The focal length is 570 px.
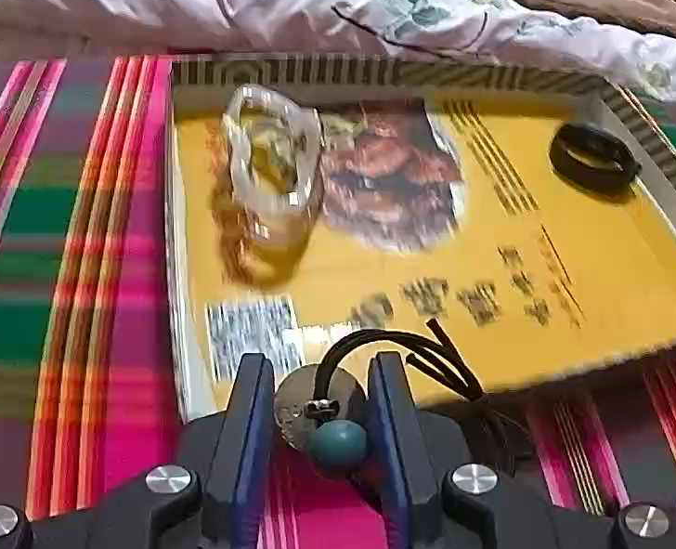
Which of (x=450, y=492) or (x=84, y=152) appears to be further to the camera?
(x=84, y=152)

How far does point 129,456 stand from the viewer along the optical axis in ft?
0.661

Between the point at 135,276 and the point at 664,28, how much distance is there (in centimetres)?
90.0

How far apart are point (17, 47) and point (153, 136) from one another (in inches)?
15.67

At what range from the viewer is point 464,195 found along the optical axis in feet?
1.048

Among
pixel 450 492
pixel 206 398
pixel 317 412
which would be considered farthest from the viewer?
pixel 206 398

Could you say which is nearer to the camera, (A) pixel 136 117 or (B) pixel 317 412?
(B) pixel 317 412

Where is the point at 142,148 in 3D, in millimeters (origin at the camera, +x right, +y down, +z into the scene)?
(-113, -72, 312)

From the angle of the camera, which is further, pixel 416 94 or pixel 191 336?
pixel 416 94

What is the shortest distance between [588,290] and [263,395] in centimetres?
23.7

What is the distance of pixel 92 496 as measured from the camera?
18.8 cm

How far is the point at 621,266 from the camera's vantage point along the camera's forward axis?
0.307 meters

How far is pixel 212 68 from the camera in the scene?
0.323 metres

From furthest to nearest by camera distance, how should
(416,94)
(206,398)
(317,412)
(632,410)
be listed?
(416,94) → (632,410) → (206,398) → (317,412)

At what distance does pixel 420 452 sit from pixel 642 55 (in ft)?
2.645

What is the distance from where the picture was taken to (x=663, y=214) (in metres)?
0.349

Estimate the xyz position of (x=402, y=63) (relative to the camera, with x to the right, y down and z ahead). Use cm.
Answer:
(4.3, -13.7, 35.5)

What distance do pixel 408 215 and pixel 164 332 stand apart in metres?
0.141

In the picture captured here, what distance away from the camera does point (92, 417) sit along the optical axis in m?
0.208

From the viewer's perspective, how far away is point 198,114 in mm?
335

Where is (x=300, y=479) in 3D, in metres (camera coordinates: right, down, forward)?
(-0.014, 0.079, 0.209)

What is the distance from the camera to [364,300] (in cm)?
26.3

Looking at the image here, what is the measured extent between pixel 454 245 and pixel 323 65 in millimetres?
144
